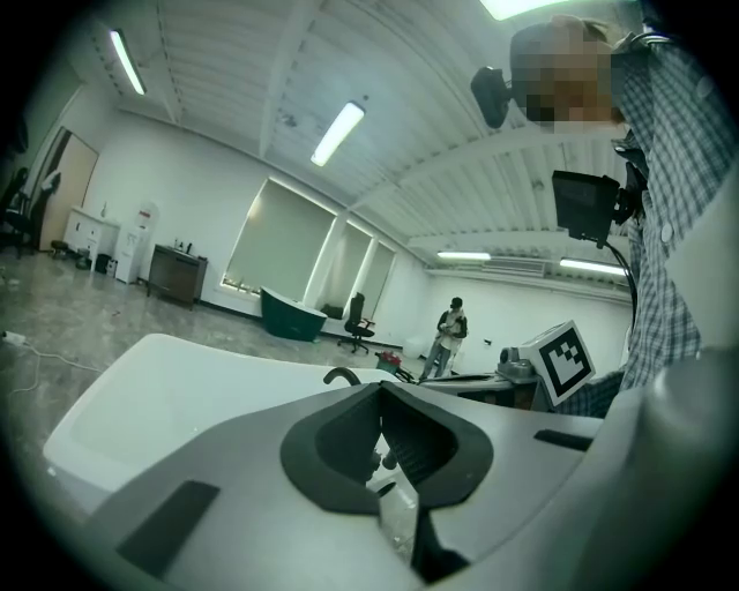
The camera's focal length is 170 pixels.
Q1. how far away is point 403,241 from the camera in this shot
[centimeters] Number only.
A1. 468.9

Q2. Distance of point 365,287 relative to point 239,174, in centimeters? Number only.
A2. 394.9

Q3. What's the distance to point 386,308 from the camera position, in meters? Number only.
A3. 5.079

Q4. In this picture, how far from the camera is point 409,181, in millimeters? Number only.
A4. 2356

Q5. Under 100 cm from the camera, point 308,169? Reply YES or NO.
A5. NO

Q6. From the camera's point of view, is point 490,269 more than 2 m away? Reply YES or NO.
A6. YES

